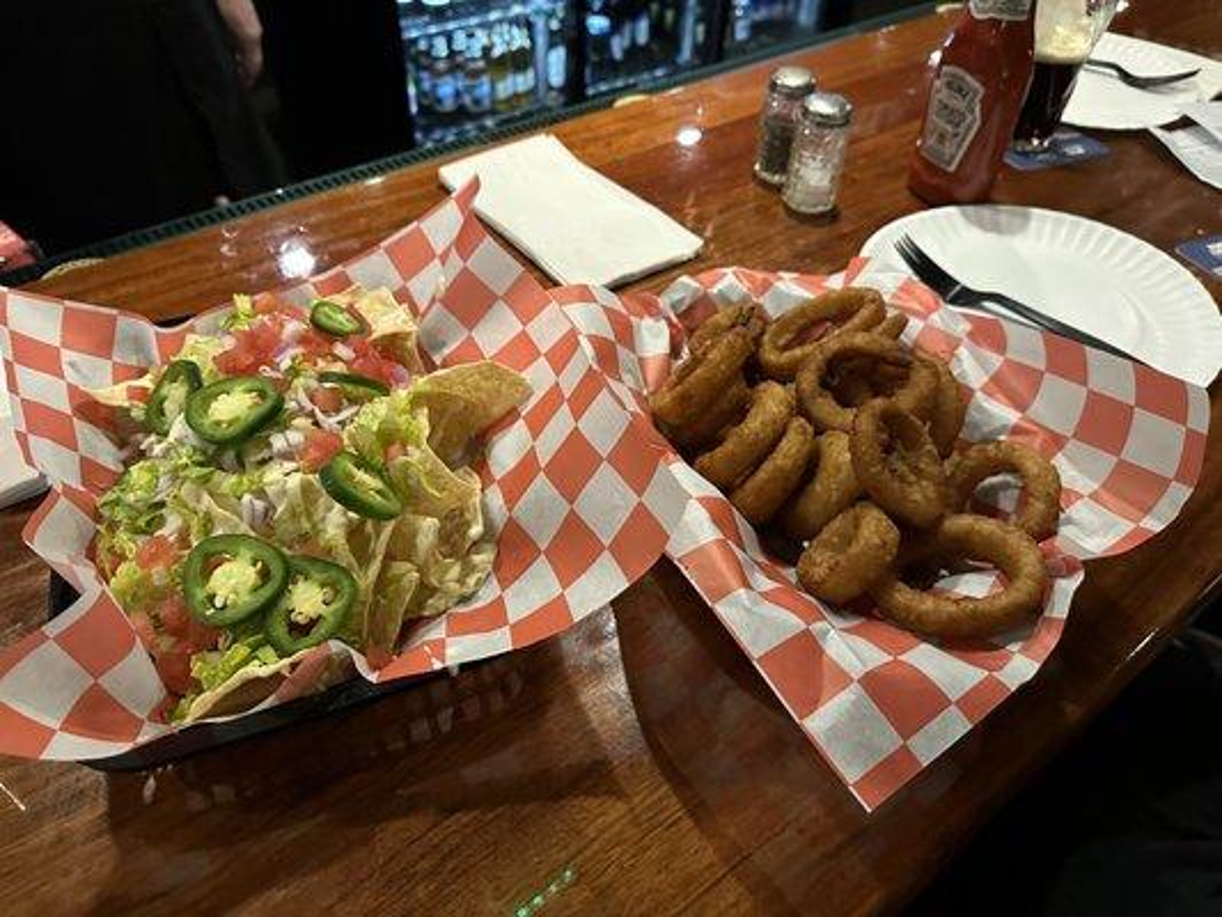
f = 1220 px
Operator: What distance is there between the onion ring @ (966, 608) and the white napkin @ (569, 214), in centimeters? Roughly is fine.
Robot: 45
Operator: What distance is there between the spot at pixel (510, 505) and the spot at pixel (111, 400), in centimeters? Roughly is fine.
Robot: 22
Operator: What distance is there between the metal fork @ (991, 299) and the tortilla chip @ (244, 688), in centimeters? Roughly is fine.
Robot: 54
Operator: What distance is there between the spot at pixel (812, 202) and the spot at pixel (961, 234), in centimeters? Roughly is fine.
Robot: 11
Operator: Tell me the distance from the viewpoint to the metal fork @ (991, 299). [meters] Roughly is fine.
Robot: 0.81
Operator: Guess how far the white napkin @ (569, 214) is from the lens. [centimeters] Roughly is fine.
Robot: 90
